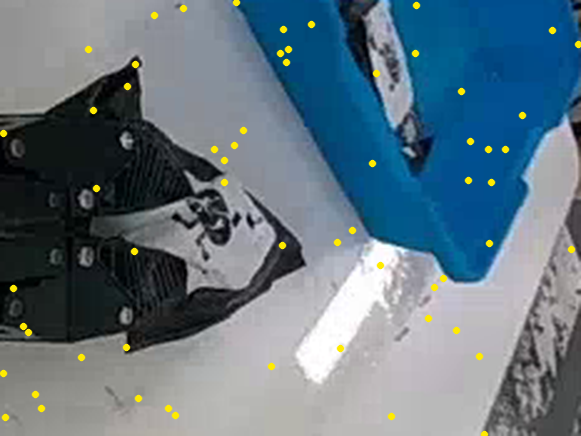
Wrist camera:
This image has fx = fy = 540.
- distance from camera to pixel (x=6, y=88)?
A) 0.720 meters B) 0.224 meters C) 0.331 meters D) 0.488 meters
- B) 0.224 meters
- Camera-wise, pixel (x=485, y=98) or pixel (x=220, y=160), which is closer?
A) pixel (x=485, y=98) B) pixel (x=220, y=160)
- B) pixel (x=220, y=160)
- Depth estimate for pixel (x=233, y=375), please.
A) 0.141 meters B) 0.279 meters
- B) 0.279 meters
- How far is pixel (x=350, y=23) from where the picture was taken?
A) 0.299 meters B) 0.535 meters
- A) 0.299 meters
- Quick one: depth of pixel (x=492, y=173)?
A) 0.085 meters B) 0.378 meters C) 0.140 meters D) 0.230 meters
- B) 0.378 meters
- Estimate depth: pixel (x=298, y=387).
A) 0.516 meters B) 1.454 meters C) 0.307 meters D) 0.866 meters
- C) 0.307 meters
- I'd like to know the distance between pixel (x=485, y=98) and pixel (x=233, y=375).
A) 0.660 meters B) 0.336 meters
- B) 0.336 meters
